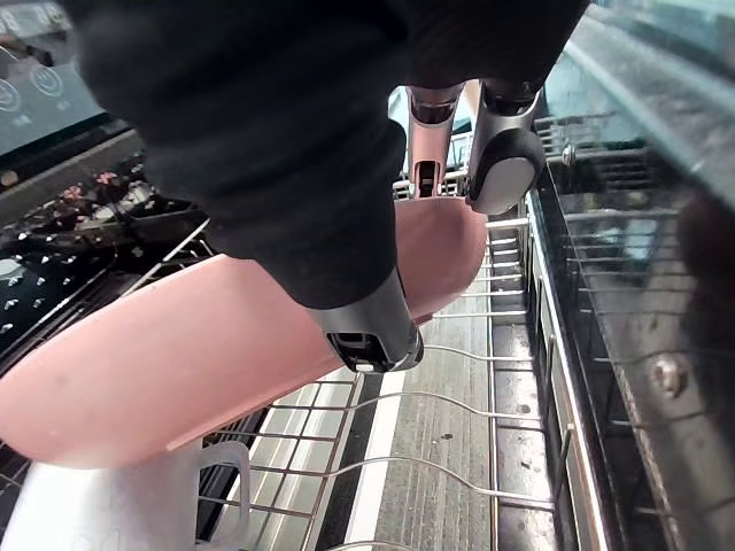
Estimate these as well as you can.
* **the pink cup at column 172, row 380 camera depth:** 9.2cm
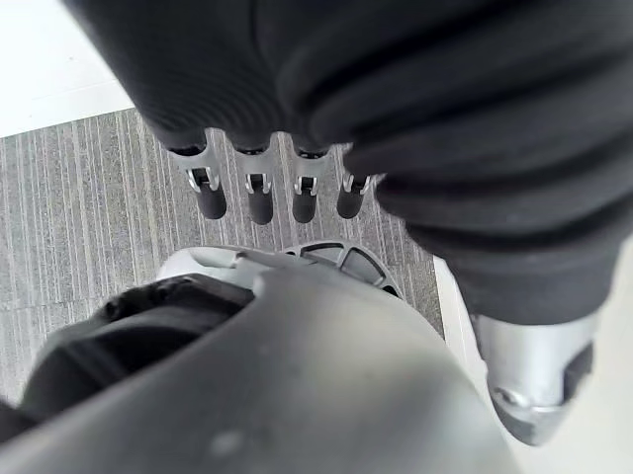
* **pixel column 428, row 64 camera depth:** 4.9cm
